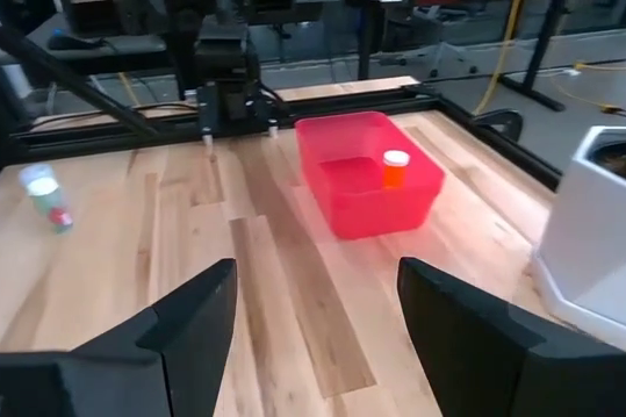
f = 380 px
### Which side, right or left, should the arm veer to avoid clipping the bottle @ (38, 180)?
right

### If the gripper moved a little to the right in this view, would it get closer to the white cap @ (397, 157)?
yes

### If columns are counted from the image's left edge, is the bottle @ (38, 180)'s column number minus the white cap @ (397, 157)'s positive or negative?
negative

